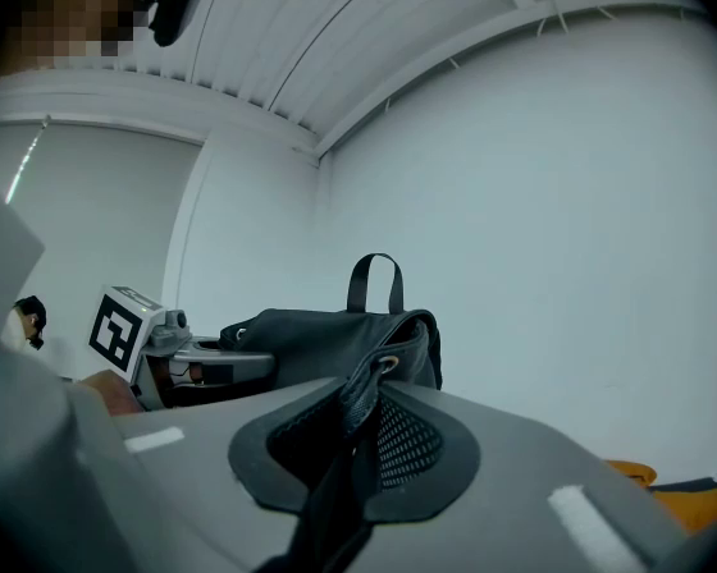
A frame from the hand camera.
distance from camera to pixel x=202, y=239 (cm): 111.5
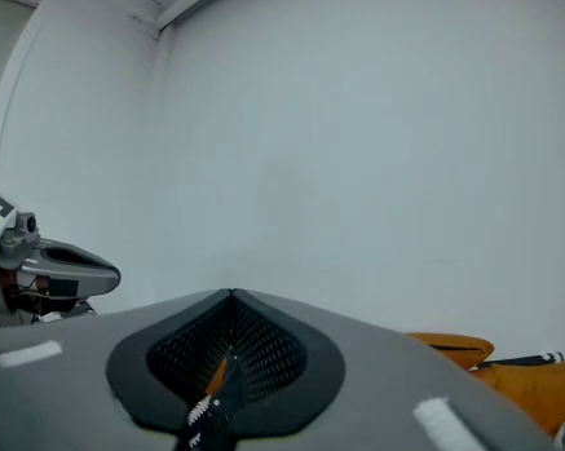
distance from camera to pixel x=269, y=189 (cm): 87.5
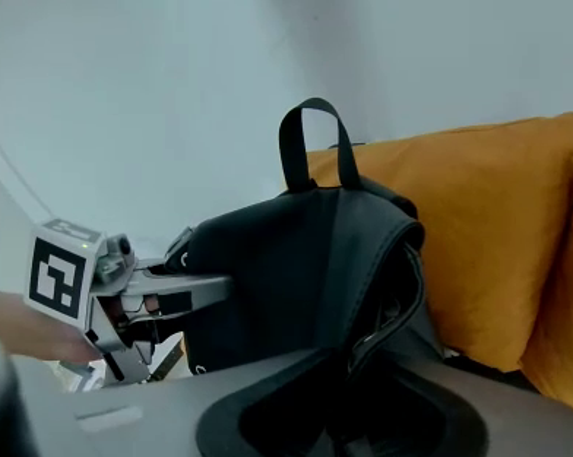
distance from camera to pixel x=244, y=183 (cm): 117.4
